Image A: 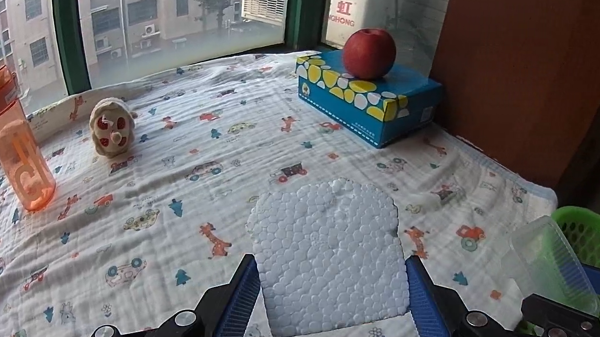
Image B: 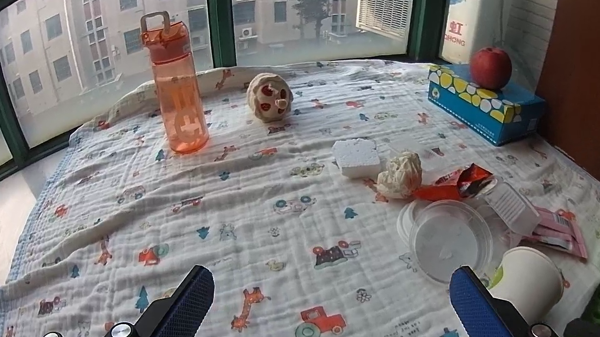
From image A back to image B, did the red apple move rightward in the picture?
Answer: Yes.
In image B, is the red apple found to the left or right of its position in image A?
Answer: Right.
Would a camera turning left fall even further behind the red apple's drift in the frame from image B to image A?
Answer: No.
